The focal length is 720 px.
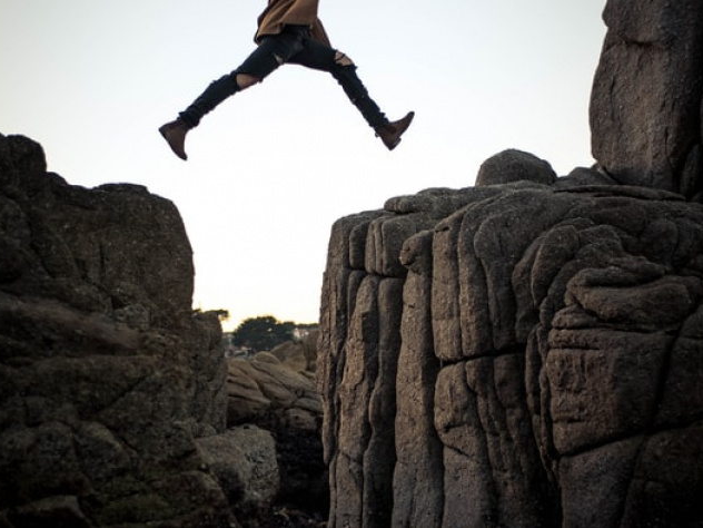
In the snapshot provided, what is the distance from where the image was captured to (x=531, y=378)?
27.6 feet

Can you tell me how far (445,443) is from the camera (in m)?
9.52

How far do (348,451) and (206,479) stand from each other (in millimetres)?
6329

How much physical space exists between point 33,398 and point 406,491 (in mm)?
6354

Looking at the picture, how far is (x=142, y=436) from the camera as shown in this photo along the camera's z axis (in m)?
5.33

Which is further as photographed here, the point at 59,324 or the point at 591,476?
the point at 591,476

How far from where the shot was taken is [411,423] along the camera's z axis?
10.2m

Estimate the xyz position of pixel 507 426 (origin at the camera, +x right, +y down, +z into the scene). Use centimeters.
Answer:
(189, 196, 873)

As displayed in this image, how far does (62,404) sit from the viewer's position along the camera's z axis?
5.14 meters

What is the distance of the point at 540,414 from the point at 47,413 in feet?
18.0

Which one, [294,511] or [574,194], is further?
[294,511]

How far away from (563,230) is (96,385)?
5.67 m

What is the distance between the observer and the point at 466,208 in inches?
379

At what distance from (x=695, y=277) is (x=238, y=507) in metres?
7.92

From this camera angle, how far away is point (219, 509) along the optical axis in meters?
5.43

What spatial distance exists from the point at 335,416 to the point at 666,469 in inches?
236

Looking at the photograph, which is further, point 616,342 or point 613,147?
point 613,147

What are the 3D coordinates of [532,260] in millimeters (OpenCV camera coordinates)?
(2190, -47, 8746)

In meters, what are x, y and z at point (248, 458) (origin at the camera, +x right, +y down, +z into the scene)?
(-2.15, 4.05, 15.01)

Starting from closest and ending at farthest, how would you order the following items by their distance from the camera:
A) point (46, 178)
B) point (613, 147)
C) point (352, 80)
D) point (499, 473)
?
point (46, 178)
point (499, 473)
point (352, 80)
point (613, 147)

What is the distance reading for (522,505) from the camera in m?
8.56

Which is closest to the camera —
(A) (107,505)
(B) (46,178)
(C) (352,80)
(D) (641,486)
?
(A) (107,505)

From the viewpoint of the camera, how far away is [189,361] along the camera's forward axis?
20.5 ft
